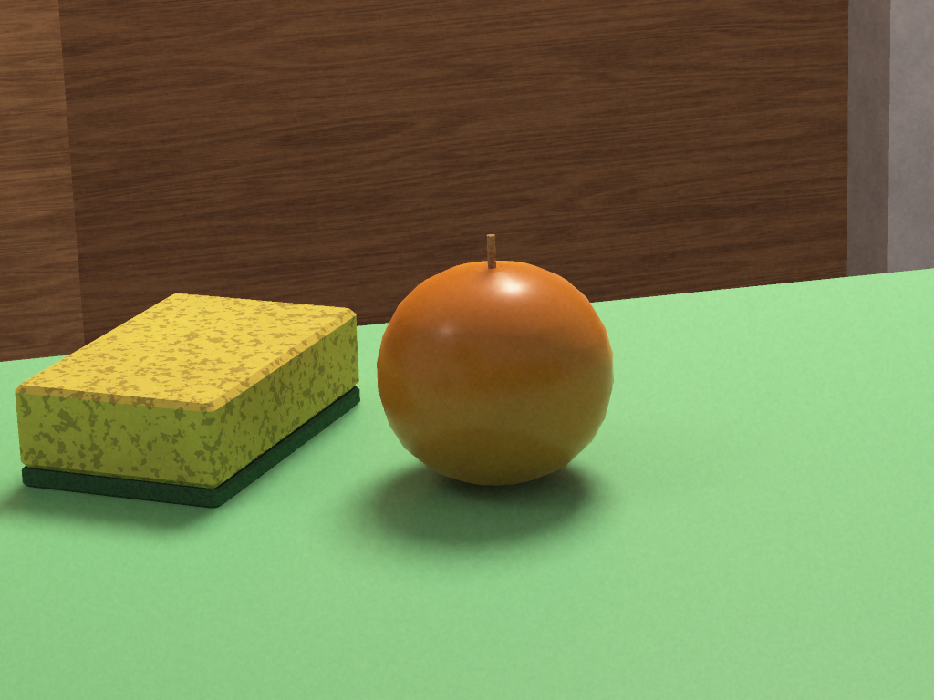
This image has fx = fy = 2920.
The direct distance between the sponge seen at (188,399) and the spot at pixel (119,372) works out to 38 millimeters.
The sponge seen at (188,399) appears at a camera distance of 878 millimeters.
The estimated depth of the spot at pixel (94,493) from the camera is 897 millimeters.
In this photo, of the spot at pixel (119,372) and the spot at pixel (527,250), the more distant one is the spot at pixel (527,250).
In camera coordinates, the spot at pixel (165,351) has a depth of 925 millimeters.
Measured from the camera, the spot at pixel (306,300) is 3177 millimeters away.
